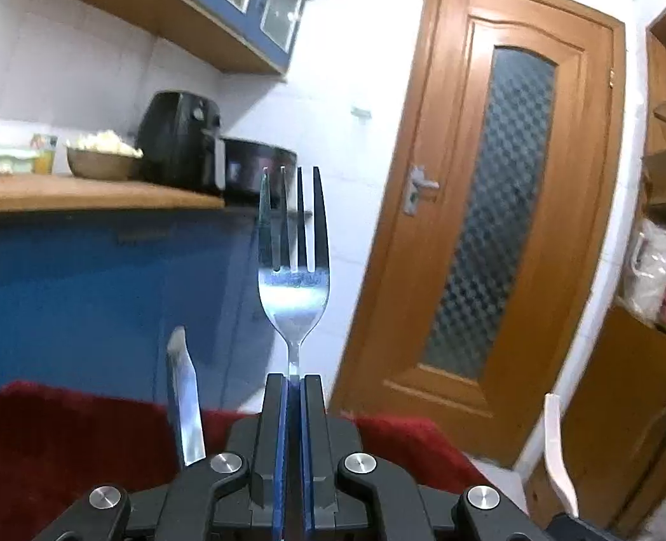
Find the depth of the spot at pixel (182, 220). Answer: 31.1 in.
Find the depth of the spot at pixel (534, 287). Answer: 51.9 in.
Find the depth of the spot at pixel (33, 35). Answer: 25.4 in.
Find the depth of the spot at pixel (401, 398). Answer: 58.6 in.
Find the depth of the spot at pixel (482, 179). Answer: 52.4 in.
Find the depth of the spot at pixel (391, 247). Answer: 56.6 in.
